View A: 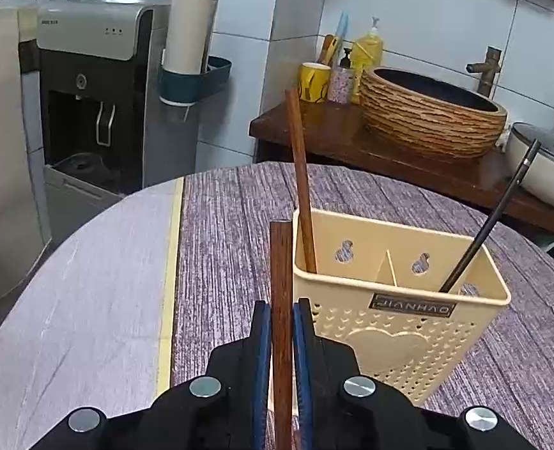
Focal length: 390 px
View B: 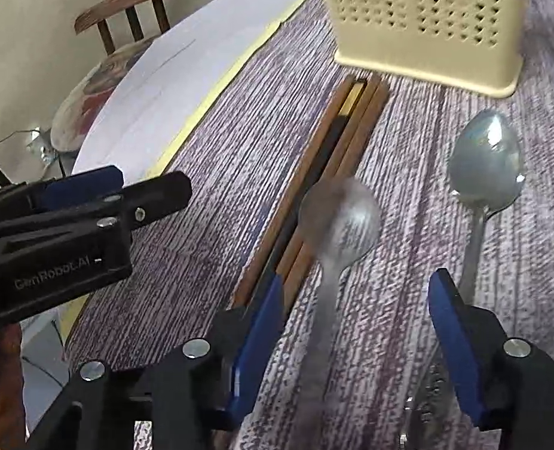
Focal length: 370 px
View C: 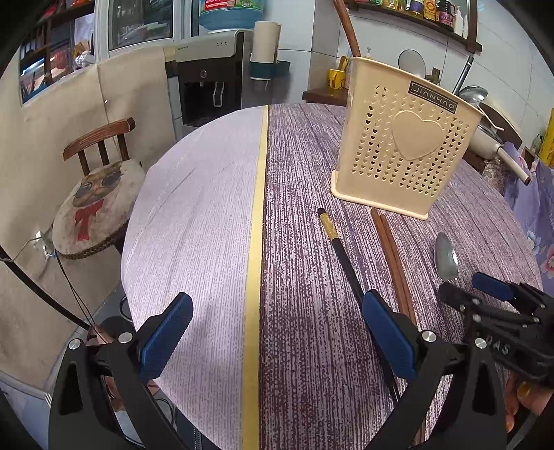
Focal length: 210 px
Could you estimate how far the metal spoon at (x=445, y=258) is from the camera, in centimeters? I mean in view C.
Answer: Estimated at 16.0 cm.
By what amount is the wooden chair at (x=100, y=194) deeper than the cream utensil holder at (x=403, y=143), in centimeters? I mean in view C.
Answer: Close to 21.7 cm.
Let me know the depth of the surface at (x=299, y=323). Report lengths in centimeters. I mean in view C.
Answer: Approximately 13.6 cm.
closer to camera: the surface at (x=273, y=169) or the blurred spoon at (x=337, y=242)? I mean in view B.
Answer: the blurred spoon at (x=337, y=242)
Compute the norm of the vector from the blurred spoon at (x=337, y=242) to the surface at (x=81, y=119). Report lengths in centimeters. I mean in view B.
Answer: Looks like 58.3 cm.
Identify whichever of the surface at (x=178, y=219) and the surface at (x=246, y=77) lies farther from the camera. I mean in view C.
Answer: The surface at (x=246, y=77) is farther.
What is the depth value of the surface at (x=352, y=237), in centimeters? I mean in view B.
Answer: Close to 16.0 cm.
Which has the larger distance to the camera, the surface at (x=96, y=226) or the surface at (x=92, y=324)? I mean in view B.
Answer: The surface at (x=92, y=324), by depth.
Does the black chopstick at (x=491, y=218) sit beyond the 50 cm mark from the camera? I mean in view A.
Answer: no
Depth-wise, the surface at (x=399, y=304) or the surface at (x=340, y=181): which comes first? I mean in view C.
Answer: The surface at (x=399, y=304) is in front.
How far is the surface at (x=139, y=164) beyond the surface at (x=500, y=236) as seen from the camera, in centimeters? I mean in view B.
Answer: The surface at (x=139, y=164) sits 10.5 cm further back.
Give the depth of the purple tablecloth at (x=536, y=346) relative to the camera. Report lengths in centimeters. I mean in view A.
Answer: Approximately 37.8 cm.
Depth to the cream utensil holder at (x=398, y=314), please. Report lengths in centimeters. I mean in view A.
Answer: It's about 21.6 cm away.
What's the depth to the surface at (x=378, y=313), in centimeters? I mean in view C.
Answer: Roughly 9.1 cm from the viewpoint.
